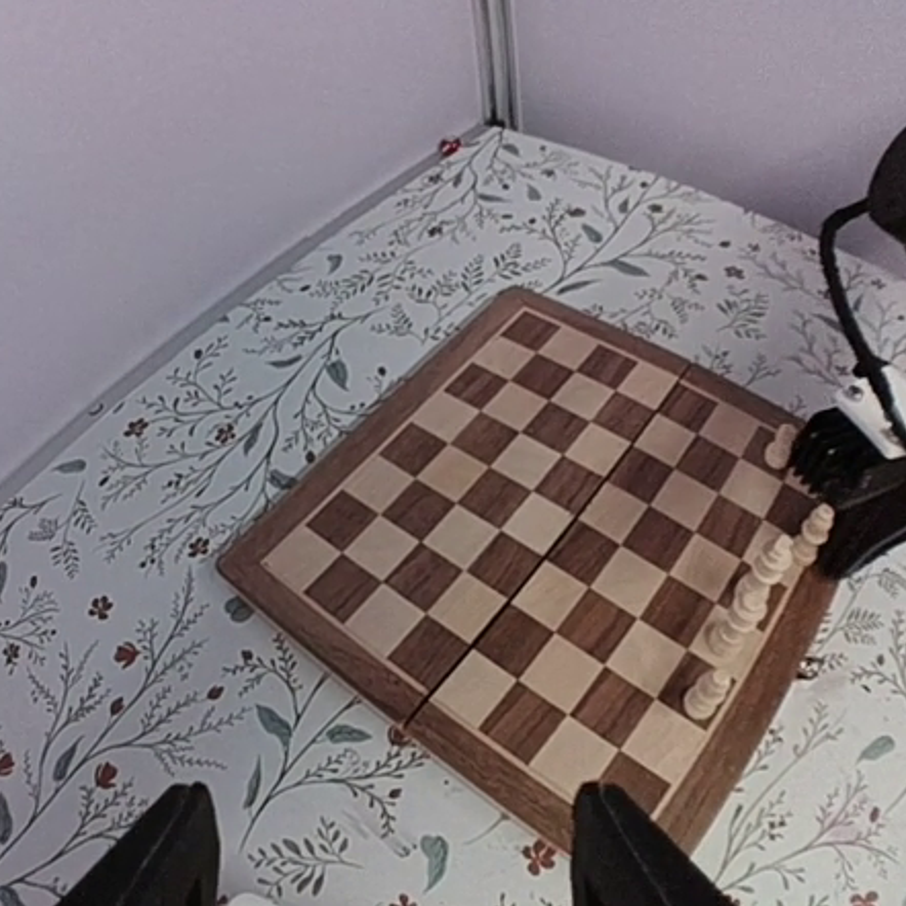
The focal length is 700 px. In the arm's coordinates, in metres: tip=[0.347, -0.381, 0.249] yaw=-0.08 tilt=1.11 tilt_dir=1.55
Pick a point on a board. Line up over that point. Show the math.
Board: at (513, 556)
Where the gripper would land: (462, 893)
Gap right in the image ≈ 0.035 m
Gap up in the image ≈ 0.166 m
Image right, in the arm's axes = (cos(yaw), sin(yaw)) = (cos(-0.08), sin(-0.08)) = (0.997, -0.080)
Image up, in the arm's axes = (-sin(yaw), cos(yaw)) = (0.080, 0.997)
Move = gap right × image right + gap up × image up = 0.035 × (0.997, -0.080) + 0.166 × (0.080, 0.997) = (0.048, 0.163) m
Target = tip + move = (0.347, -0.381) + (0.048, 0.163) = (0.395, -0.218) m
Distance to move = √(0.048² + 0.163²) = 0.170 m
Already lined up (within 0.02 m)? 0.170 ≥ 0.02, so no
